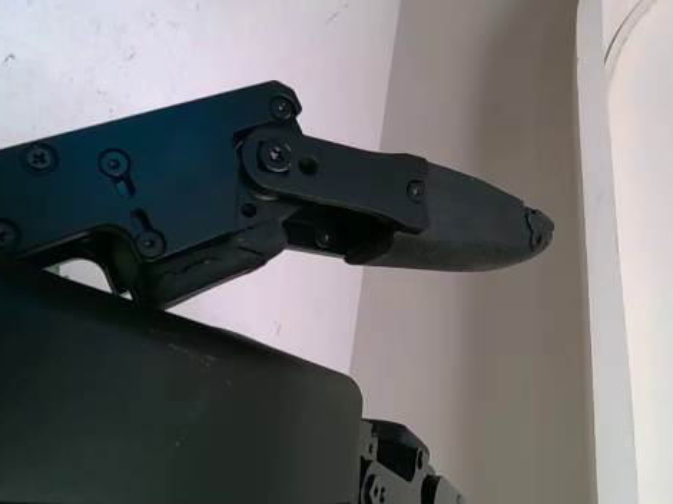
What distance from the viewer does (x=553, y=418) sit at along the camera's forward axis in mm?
687

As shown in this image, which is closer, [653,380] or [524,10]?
[653,380]

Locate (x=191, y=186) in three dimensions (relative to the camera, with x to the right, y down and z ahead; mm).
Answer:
(-22, -10, 83)

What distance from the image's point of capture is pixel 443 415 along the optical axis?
2.331 ft

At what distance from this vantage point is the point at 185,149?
3.31 inches

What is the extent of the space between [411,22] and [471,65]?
0.123 meters

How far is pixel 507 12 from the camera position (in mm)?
910

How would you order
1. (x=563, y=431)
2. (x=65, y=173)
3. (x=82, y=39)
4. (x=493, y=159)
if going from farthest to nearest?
(x=493, y=159) > (x=563, y=431) > (x=82, y=39) > (x=65, y=173)

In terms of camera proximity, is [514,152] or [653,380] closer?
[653,380]

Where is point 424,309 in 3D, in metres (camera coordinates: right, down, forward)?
(0.116, 0.076, 0.753)

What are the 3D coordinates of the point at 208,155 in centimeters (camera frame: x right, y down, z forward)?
(-2.0, -1.5, 8.6)

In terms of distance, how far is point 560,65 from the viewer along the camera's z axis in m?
0.870

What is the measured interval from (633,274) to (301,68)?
53.1 cm

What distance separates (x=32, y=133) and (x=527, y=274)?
646mm

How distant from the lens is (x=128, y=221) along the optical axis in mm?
78

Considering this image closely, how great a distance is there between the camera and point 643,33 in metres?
0.936

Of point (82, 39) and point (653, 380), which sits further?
point (653, 380)

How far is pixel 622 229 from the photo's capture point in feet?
2.624

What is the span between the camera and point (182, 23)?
354 mm

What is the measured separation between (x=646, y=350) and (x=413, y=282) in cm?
30.2

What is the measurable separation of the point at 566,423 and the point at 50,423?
0.720m

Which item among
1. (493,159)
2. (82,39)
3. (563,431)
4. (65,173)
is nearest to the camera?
(65,173)

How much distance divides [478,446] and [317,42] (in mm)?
505
